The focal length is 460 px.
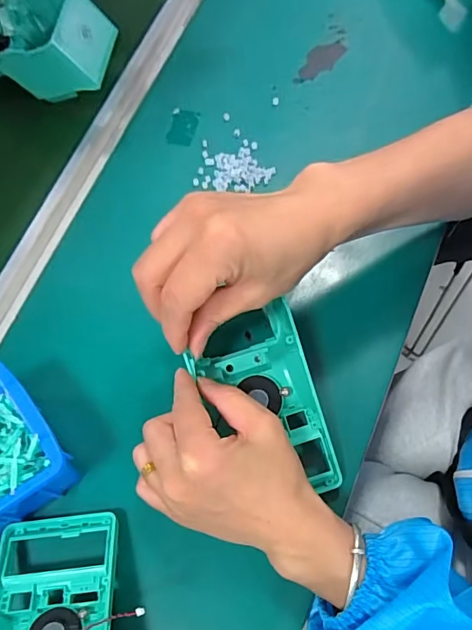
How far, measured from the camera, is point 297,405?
0.330 meters

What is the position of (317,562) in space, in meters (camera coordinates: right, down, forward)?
(0.050, 0.152, 0.247)

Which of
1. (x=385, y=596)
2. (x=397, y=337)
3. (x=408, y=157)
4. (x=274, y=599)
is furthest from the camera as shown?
(x=397, y=337)

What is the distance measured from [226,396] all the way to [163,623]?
0.536ft

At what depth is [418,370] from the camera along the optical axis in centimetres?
51.1

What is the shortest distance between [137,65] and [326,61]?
0.591ft

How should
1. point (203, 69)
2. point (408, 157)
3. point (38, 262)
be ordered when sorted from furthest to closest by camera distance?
point (203, 69)
point (38, 262)
point (408, 157)

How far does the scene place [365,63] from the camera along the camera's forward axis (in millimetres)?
527

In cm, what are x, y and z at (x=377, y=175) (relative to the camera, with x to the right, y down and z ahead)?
(9.2, -7.7, 32.5)

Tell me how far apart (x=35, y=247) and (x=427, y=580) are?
407 millimetres

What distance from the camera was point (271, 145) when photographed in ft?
1.556

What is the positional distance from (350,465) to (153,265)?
0.195 metres

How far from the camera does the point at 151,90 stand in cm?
51.4

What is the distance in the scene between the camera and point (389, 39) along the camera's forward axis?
21.21 inches

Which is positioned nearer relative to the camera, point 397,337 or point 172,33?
point 397,337

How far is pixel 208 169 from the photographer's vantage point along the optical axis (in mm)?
465

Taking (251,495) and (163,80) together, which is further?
(163,80)

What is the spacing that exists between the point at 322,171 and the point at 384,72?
0.812 ft

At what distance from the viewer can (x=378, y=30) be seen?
1.793 ft

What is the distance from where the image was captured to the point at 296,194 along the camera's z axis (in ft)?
1.049

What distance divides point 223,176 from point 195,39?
161 mm

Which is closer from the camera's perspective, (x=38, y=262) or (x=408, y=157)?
(x=408, y=157)

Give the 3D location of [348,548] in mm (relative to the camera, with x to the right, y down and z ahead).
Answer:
(69, 143, 248)
